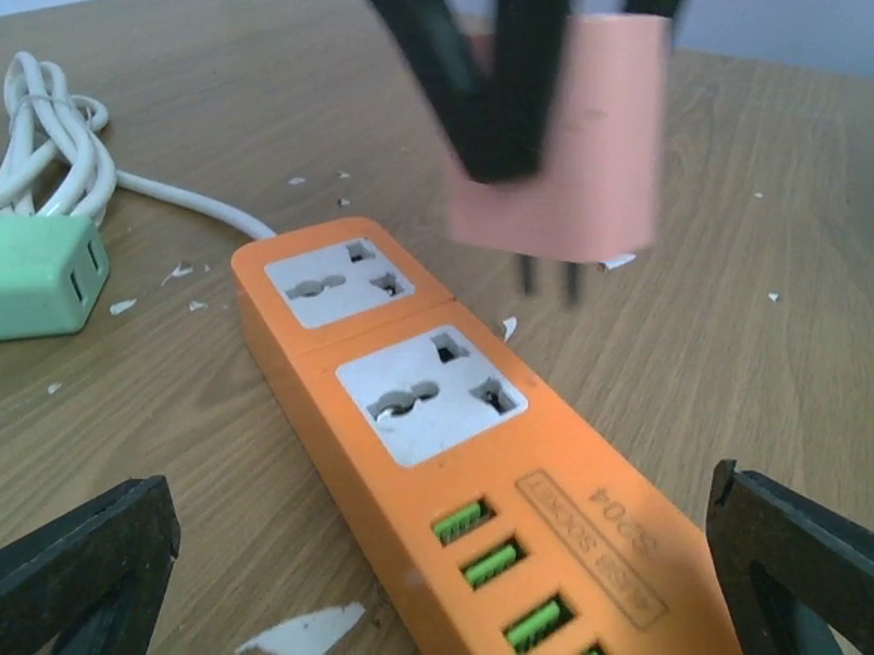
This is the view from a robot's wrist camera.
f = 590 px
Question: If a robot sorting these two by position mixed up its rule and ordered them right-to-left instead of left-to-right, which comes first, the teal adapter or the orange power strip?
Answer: the orange power strip

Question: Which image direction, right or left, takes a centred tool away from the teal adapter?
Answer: right

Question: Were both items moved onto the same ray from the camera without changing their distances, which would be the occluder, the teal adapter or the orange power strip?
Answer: the orange power strip

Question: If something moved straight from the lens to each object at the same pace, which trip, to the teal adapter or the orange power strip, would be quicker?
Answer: the orange power strip

